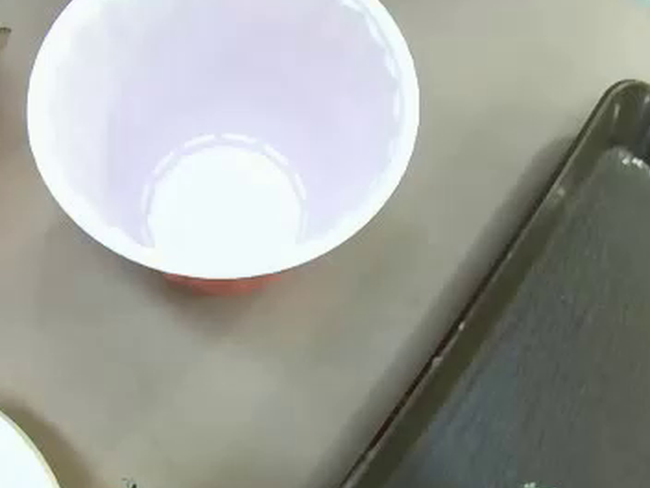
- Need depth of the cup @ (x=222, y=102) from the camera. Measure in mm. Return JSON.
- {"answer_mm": 238}
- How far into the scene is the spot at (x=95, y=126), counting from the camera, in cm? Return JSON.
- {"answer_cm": 18.5}
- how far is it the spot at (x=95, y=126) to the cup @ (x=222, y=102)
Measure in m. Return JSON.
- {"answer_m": 0.062}
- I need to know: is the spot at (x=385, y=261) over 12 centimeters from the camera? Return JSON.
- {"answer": true}
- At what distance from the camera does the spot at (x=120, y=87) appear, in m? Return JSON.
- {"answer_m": 0.193}
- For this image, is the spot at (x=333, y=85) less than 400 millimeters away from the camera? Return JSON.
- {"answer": true}
